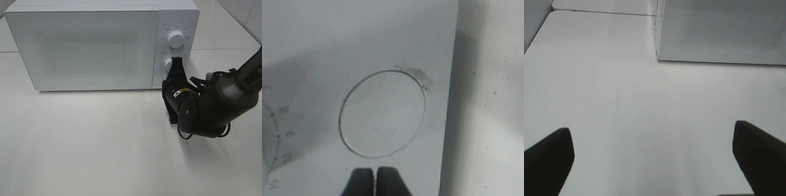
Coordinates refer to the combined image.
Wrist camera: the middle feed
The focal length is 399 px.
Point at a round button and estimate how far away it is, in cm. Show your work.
Position in the image: (380, 114)
Edge pixels: (348, 148), (416, 80)
Span in the image = √((416 - 348)² + (148 - 80)²) = 96 px
Real span ≈ 3.6 cm
Depth = focal length × real span / span in the image = 399 × 3.6 / 96 = 15.0 cm
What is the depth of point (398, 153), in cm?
15.9
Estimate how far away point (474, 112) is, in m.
0.173
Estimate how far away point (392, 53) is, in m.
0.141
